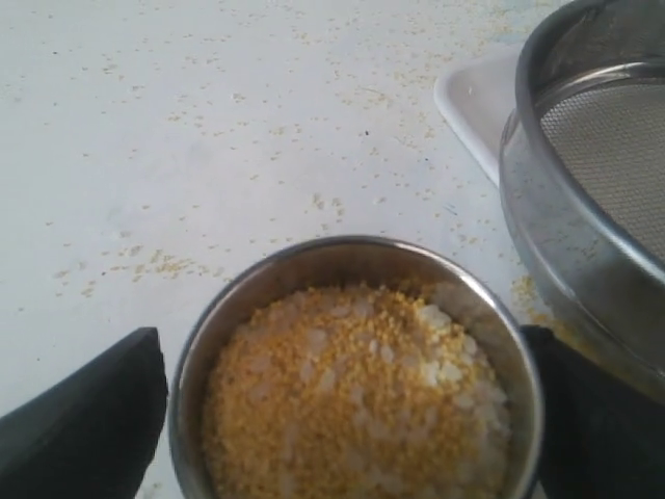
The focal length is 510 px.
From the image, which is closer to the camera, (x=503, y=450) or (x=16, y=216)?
(x=503, y=450)

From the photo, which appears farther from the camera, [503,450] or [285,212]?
[285,212]

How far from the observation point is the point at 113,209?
0.224 meters

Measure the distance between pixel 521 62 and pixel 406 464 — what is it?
0.482 feet

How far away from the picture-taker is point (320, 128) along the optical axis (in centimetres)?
26.0

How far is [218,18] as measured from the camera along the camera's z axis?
0.334 m

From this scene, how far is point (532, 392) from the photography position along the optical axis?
9.8 cm

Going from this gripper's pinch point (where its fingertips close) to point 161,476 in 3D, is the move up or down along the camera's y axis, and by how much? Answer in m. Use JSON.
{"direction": "down", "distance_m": 0.043}

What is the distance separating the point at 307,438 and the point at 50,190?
193 millimetres

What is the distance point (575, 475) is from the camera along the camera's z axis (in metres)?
0.091

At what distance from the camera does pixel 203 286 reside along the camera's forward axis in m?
0.198

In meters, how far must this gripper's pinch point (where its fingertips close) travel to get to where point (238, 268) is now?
0.093

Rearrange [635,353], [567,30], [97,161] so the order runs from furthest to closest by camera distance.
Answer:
1. [97,161]
2. [567,30]
3. [635,353]

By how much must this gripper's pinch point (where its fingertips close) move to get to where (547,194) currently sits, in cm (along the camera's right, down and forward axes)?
(6.4, -4.2, 3.8)

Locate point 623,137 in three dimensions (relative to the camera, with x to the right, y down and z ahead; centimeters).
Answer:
(13.8, -4.2, 24.3)

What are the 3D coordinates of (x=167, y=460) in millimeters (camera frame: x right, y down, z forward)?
(-50, 71, 158)

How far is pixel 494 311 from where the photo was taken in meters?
0.105

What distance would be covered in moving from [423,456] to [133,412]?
0.056 m

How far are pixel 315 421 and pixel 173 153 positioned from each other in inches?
7.16

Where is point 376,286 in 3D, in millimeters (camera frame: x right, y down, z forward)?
(11, 14, 120)

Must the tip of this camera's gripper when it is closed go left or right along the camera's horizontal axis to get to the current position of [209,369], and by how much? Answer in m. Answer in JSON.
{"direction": "left", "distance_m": 0.026}

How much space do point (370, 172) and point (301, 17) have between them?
15.0 centimetres

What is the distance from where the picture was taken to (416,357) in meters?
0.107

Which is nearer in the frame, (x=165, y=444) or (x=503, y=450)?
(x=503, y=450)

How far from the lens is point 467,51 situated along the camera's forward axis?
302mm

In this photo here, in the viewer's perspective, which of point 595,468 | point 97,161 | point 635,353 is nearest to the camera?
point 595,468
